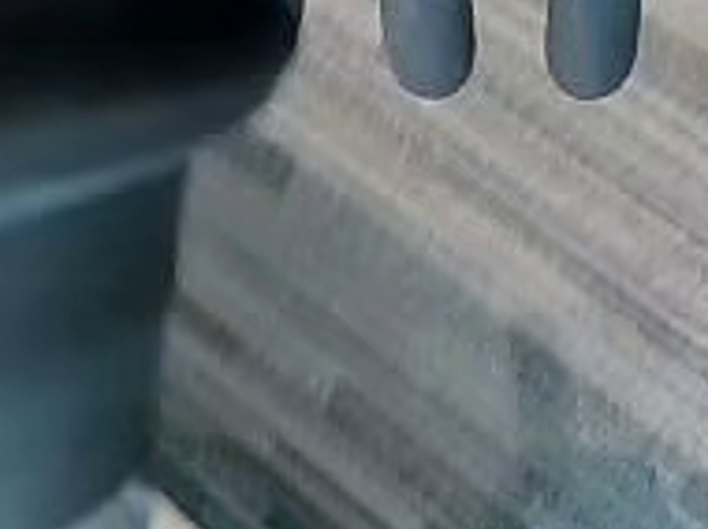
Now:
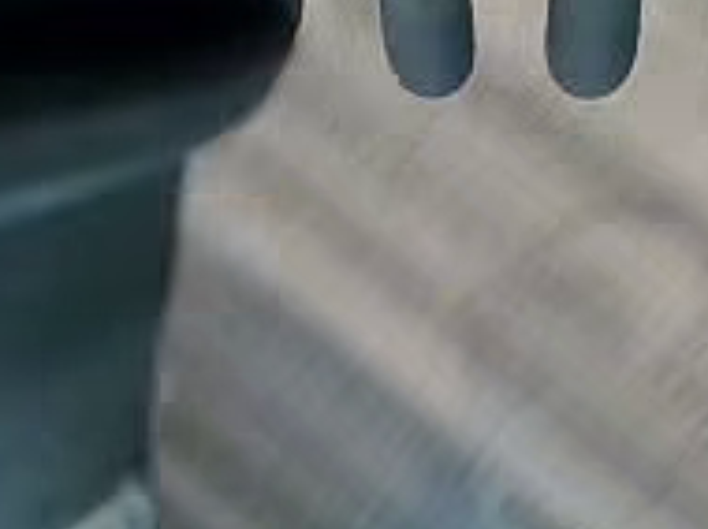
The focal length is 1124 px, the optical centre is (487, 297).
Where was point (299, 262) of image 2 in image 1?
[453, 241]
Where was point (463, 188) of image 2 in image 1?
[627, 160]
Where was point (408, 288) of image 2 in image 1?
[568, 266]
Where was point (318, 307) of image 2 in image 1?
[473, 287]
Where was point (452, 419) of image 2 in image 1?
[615, 402]
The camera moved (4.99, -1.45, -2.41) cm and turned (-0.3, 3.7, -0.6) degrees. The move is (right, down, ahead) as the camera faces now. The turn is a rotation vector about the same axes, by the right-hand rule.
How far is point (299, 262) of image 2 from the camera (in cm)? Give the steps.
In image 1: (453, 241)
Lens distortion: small
Corrected for the turn = (453, 241) rotated by (0.3, -3.7, 0.6) degrees = (381, 234)
Disparity in x = 381 - 299 = 82 px
Pixels from centre = 381 - 487 = -106 px
Depth = (focal length * move right - pixels from centre * move ahead) / disparity = (1124 * 4.99 - (-106) * (-2.41)) / 82 = (5608.76 - 255.46) / 82 = 5353.3 / 82 = 65.3 cm
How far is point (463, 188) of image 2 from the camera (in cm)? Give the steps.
In image 1: (627, 160)
Lens distortion: small
Corrected for the turn = (627, 160) rotated by (0.3, -3.7, 0.6) degrees = (555, 156)
Disparity in x = 555 - 463 = 92 px
Pixels from centre = 555 - 487 = 68 px
Depth = (focal length * move right - pixels from centre * move ahead) / disparity = (1124 * 4.99 - 68 * (-2.41)) / 92 = (5608.76 - (-163.88)) / 92 = 5772.64 / 92 = 62.7 cm
